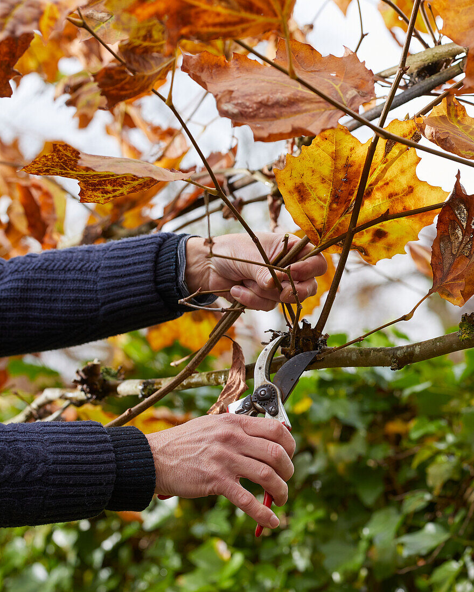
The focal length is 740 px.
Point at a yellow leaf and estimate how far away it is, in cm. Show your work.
Location: (339, 183)
Opposite edges: (276, 178), (442, 201)
Apparent size = √((442 − 276)² + (201 − 178)²) = 168 px
Actual size ≈ 16.3 cm
Depth = focal length × actual size / apparent size = 740 × 16.3 / 168 = 71.8 cm
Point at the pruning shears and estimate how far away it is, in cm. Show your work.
Location: (273, 392)
Opposite edges: (255, 536), (284, 335)
Apparent size = √((284 − 255)² + (536 − 335)²) = 203 px
Actual size ≈ 21.5 cm
Depth = focal length × actual size / apparent size = 740 × 21.5 / 203 = 78.4 cm
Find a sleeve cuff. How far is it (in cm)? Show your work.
Location: (131, 470)
Opposite edges: (129, 425), (134, 510)
Apparent size = √((134 − 129)² + (510 − 425)²) = 85 px
Actual size ≈ 9.1 cm
Depth = focal length × actual size / apparent size = 740 × 9.1 / 85 = 79.2 cm
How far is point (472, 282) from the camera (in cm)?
70.3
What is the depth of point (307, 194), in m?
0.72
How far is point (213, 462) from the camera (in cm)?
74.5
